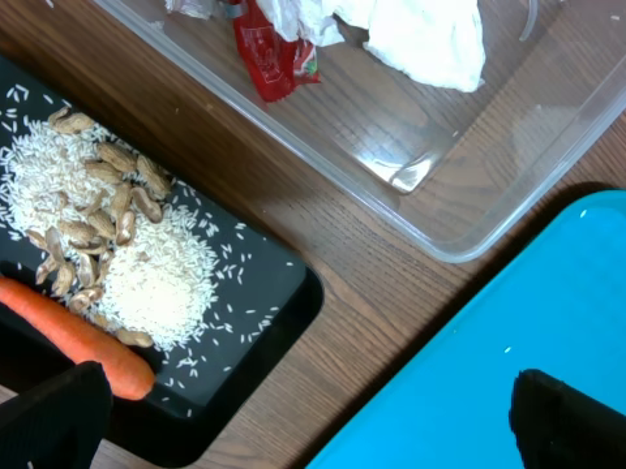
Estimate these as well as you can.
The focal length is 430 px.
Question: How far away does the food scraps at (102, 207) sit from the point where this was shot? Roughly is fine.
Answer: Roughly 0.28 meters from the viewpoint.

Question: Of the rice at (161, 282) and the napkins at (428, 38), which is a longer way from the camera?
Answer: My answer is the rice.

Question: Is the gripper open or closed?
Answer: The gripper is open, with its two black fingers far apart.

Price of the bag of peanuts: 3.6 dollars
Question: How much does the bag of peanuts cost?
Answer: The bag of peanuts costs 3.6 dollars.

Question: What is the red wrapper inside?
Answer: The clear plastic tub

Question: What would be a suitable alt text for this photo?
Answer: A wooden table seen from above, with food on a black tray, a clear tub of trash and a bright blue tray.

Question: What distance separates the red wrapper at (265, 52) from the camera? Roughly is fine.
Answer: The red wrapper at (265, 52) sits about 0.23 meters away.

